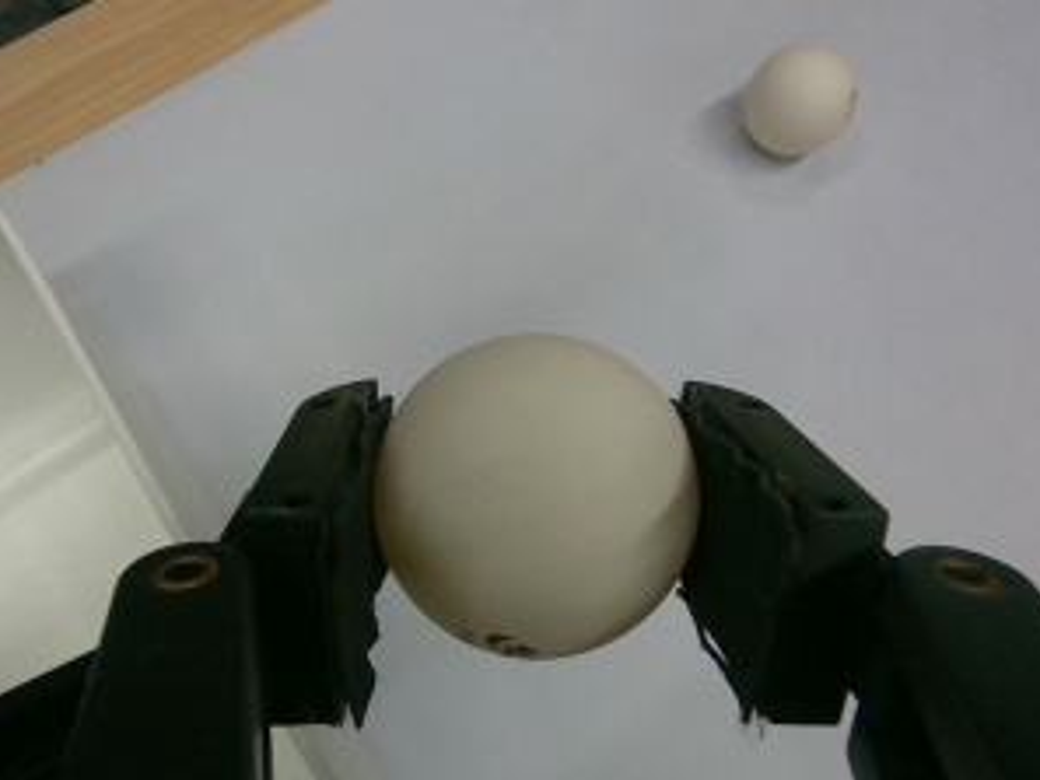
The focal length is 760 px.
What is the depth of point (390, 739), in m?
0.228
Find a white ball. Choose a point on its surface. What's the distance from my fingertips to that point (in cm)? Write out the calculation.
Where the fingertips would meet: pixel (523, 470), depth: about 11.4 cm
White ball: pixel (800, 89), depth: about 27.6 cm
Ahead = object depth - fingertip depth = 27.6 - 11.4 = 16.2 cm
Right of the fingertips: about 11.5 cm
Down from the fingertips: about -12.9 cm
Total distance = sqrt(ahead^2 + right^2 + down^2) = sqrt(16.2^2 + 11.5^2 + (-12.9)^2) = 23.7 cm
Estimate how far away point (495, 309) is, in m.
0.284
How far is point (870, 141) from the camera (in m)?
0.309
